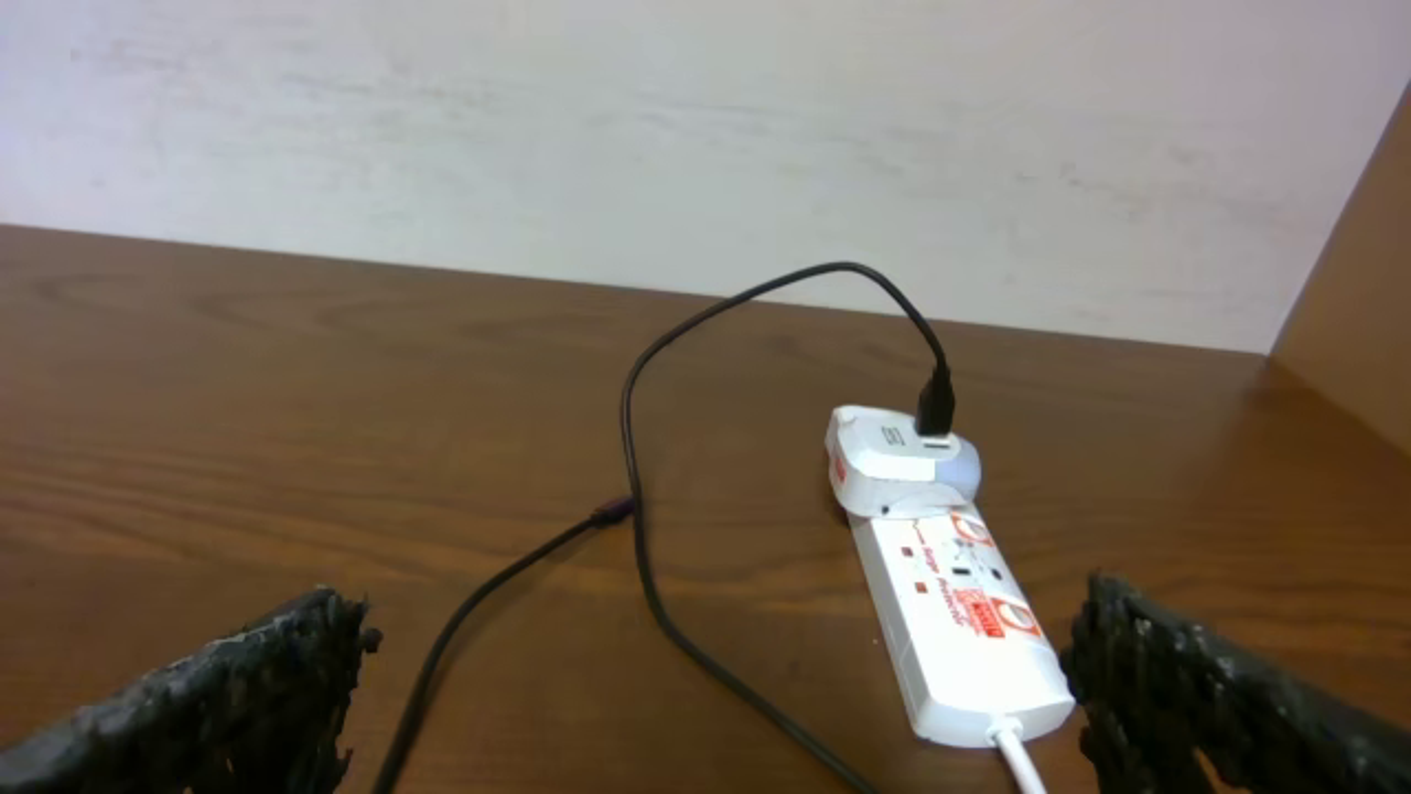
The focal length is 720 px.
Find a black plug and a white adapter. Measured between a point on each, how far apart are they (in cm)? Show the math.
Black plug: at (938, 395), depth ~ 35.4 cm
White adapter: at (982, 680), depth ~ 27.3 cm
Difference across the image ~ 10.9 cm
Depth difference = 35.4 - 27.3 = 8.1 cm
Straight-line distance = sqrt(difference across the image**2 + depth difference**2) = sqrt(10.9**2 + 8.1**2) = 13.6 cm
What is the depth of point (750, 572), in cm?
33.9
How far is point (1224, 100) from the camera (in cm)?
55.6
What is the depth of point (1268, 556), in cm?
40.0
